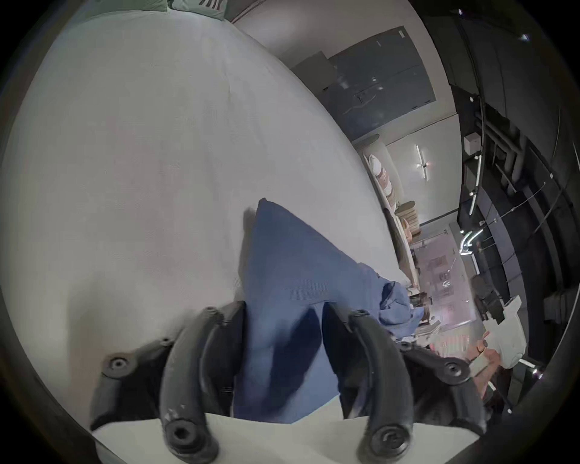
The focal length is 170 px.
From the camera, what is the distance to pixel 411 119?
2122mm

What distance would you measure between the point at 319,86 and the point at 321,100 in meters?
1.018

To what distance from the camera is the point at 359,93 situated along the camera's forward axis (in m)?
1.950

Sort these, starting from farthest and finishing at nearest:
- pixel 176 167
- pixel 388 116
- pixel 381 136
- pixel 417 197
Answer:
pixel 417 197
pixel 381 136
pixel 388 116
pixel 176 167

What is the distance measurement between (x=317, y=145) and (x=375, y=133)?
3.016m

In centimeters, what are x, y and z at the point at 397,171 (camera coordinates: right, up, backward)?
(234.1, 131.2, -312.7)

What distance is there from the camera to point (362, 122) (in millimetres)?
2392

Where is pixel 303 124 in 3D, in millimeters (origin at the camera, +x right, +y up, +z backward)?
(31, 259, -362)

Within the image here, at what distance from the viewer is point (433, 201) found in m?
3.776

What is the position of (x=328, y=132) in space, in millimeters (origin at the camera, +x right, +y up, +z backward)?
(148, 383, -583)

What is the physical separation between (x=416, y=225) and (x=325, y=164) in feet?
19.114

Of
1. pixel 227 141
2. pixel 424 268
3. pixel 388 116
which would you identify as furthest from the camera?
pixel 424 268

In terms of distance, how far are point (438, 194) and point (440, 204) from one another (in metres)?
0.570

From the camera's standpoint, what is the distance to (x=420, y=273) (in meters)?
6.316

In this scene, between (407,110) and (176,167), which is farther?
(407,110)

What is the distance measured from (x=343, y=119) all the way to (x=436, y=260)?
6655mm

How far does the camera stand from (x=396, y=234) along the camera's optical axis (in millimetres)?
1780

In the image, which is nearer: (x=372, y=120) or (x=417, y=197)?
(x=372, y=120)

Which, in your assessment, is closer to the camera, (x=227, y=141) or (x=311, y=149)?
(x=227, y=141)

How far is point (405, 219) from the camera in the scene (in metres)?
4.291

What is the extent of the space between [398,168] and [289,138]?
3.828 m

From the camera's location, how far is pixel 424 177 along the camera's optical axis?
3140mm

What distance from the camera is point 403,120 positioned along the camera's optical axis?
217.7 cm
